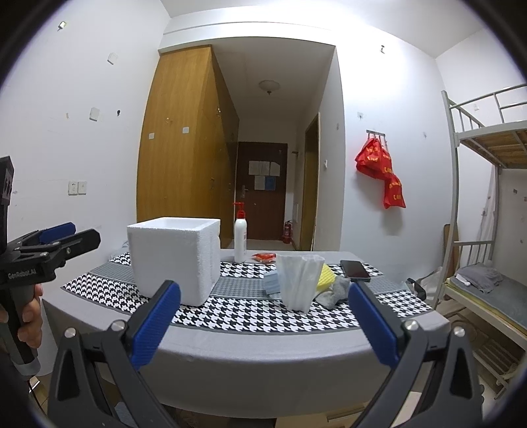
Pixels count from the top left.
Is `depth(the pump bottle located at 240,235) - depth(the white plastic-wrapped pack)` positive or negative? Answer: positive
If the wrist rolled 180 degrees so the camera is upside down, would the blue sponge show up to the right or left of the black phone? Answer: right
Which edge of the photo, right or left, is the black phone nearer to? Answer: right
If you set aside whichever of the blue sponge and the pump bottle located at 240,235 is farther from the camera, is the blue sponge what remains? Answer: yes
